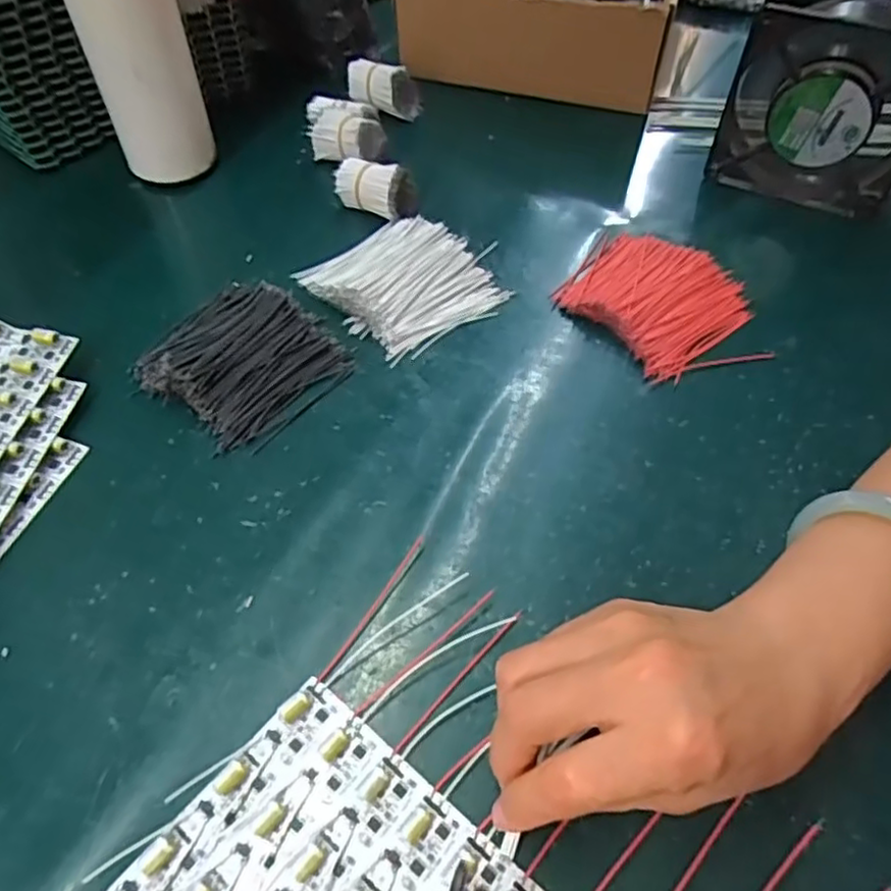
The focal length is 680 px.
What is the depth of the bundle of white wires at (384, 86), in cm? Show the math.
Endpoints: (347, 70), (420, 100)
True span ≈ 6.2 cm
Span in pixels = √((420 - 347)² + (100 - 70)²) = 79 px
Depth = focal length × true span / span in pixels = 680 × 6.2 / 79 = 53.4 cm
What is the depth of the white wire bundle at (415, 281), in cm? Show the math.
Endpoints: (291, 276), (512, 294)
True span ≈ 14.1 cm
Span in pixels = √((512 - 291)² + (294 - 276)²) = 222 px
Depth = focal length × true span / span in pixels = 680 × 14.1 / 222 = 43.2 cm
